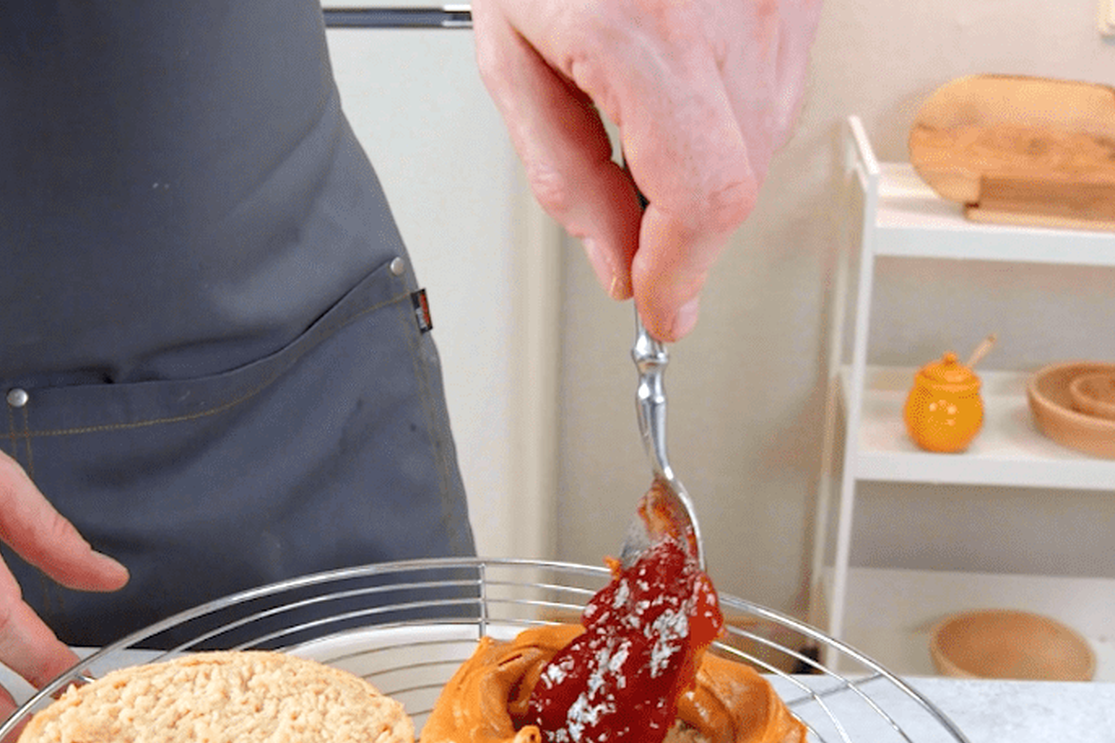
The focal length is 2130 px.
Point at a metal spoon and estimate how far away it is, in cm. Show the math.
Location: (663, 483)
Endpoints: (639, 317), (699, 566)
Apparent size = sqrt((699 - 639)^2 + (566 - 317)^2) = 256 px
Actual size ≈ 8.9 cm
Depth = focal length * actual size / apparent size = 2130 * 8.9 / 256 = 74.1 cm
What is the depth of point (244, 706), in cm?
73.3
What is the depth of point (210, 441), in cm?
101.3
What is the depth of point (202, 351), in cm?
99.9
